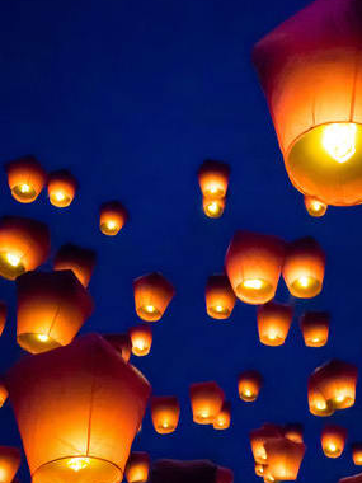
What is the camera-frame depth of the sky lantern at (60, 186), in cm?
618.4
